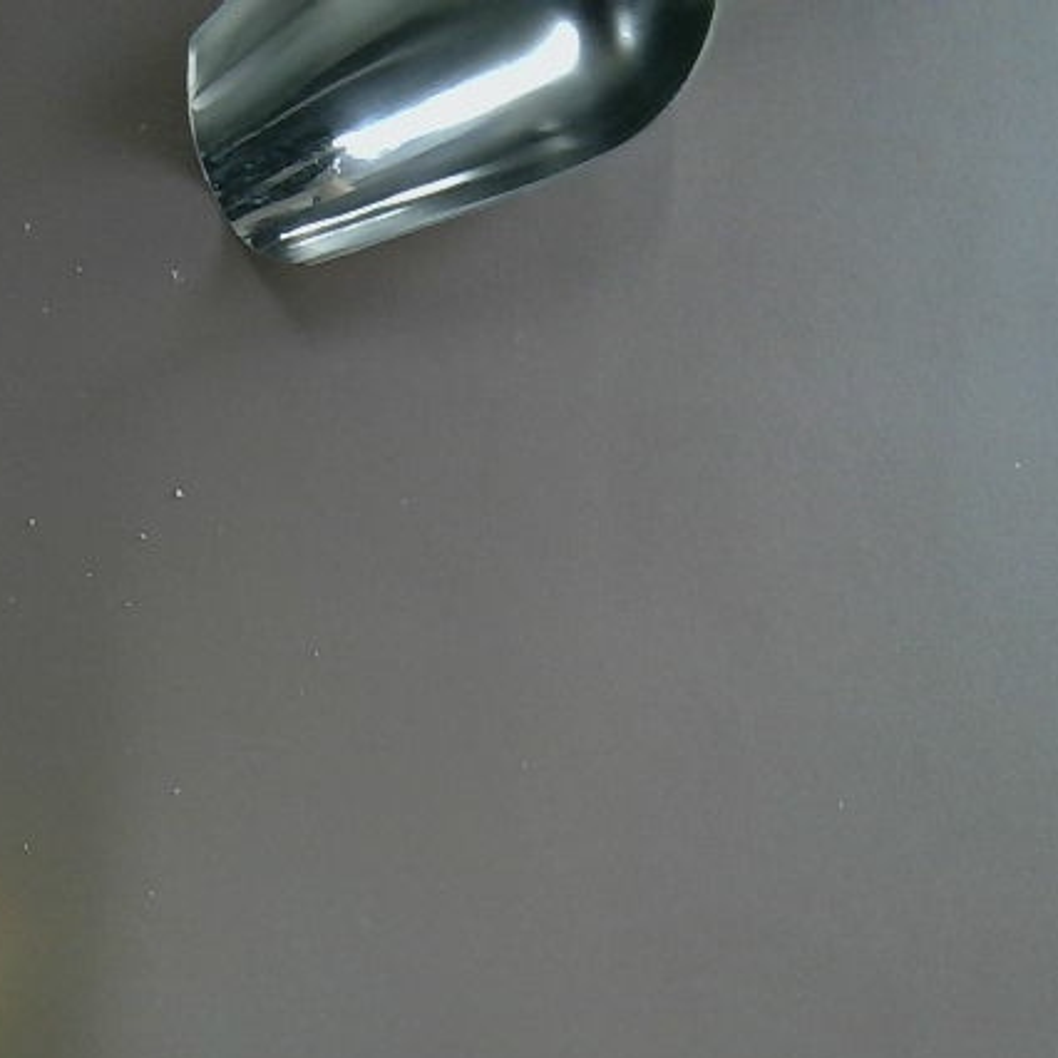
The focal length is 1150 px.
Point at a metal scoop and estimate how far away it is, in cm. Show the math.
Pixel: (353, 122)
Opposite edges: (192, 131), (639, 131)
Apparent size = 639 - 192 = 447 px
Actual size ≈ 12.3 cm
Distance = focal length * actual size / apparent size = 1150 * 12.3 / 447 = 31.6 cm
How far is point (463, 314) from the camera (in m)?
0.34
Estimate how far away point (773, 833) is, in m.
0.35
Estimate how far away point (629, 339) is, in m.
0.34
